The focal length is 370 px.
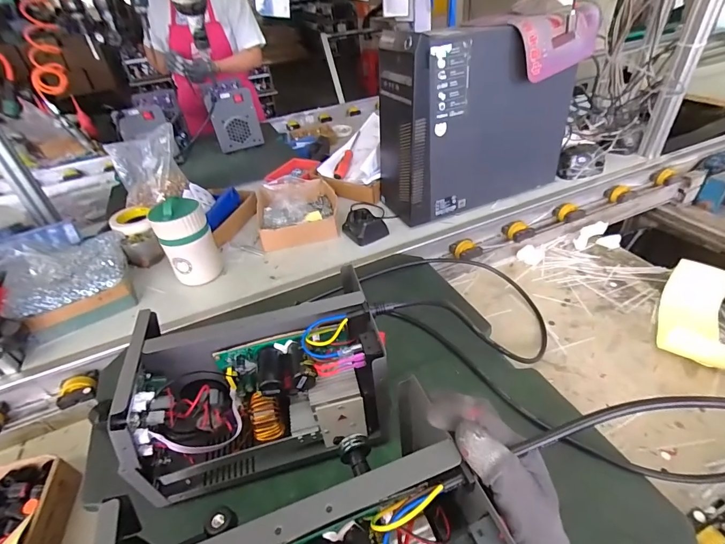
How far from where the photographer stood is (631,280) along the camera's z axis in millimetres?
774

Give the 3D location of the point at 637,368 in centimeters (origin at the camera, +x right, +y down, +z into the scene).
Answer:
(45.9, 16.0, 62.2)

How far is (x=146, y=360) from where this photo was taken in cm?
38.2

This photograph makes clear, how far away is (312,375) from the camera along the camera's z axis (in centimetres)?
38.8

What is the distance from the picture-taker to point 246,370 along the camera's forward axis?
42.0 cm

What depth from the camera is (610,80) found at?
112.2 centimetres

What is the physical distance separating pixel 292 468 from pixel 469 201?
2.287 feet

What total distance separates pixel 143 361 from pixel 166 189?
0.673 meters

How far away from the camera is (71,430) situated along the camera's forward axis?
23.54 inches

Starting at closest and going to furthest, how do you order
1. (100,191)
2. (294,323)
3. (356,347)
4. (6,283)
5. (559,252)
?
(356,347) < (294,323) < (6,283) < (559,252) < (100,191)

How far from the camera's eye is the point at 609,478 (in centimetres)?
40.3

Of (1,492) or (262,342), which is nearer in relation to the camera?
(262,342)

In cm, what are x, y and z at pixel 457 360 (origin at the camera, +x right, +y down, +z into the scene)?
(14.1, 13.2, 55.5)

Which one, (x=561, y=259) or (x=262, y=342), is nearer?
(x=262, y=342)

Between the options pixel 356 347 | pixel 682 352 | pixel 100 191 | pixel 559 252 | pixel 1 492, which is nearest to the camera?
pixel 356 347

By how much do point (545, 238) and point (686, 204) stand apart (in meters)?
0.475

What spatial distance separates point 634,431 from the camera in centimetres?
53.5

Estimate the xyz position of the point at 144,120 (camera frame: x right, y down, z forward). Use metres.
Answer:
(-0.732, -0.509, 1.253)

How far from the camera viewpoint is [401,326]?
60.4 cm

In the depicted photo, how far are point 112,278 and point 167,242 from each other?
0.422ft

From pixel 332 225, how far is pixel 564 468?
63.1cm

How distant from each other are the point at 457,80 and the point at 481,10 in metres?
0.703

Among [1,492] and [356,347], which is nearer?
[356,347]
